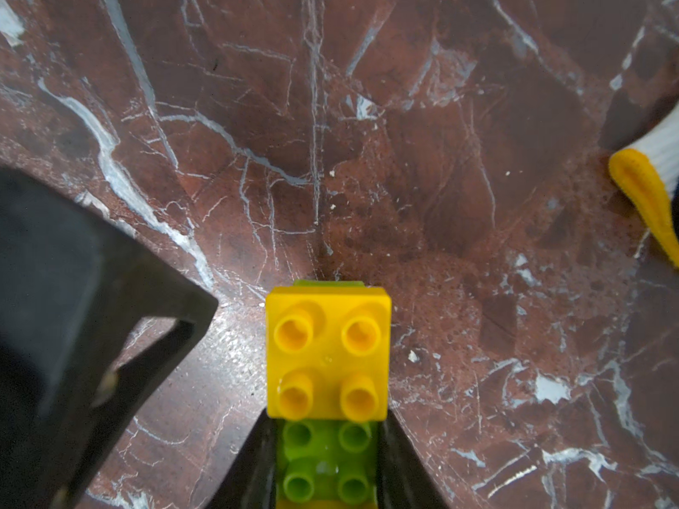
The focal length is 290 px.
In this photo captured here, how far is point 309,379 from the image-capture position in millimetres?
75

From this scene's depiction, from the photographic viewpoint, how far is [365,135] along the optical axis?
0.144 m

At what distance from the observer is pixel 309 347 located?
2.91 inches

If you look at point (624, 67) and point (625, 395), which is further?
point (625, 395)

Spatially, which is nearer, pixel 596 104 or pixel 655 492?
pixel 596 104

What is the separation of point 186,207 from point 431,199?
0.126m

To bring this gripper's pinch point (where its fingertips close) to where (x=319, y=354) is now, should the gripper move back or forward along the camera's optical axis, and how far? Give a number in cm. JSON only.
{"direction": "back", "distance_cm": 2.1}

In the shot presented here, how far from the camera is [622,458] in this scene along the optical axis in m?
0.171

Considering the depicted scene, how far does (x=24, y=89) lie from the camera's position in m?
0.135

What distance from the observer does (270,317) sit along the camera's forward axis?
73 mm

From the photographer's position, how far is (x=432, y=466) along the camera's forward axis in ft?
0.552

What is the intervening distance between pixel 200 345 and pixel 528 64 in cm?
21.4

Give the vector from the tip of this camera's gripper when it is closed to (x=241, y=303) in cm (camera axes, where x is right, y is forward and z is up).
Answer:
(-4.9, 5.7, 2.6)

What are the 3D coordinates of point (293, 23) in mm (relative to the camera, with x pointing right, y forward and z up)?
(-23, 136, 103)

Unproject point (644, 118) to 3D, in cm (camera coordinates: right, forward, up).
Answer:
(14.8, 14.8, 6.2)

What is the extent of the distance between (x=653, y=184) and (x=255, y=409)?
22.4cm

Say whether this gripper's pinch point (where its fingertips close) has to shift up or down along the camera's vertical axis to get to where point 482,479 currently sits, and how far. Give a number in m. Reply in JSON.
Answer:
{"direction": "down", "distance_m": 0.071}

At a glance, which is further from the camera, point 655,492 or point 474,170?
point 655,492

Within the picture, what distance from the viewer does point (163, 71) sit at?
13.7 centimetres

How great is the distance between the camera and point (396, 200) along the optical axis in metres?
0.149

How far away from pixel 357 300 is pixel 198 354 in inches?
4.85

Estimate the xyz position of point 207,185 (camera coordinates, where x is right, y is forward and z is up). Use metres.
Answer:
(-0.069, 0.144, 0.033)

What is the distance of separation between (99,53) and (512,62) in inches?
7.91

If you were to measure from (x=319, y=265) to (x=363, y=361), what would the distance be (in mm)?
81

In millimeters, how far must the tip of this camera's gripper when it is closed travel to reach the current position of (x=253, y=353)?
75
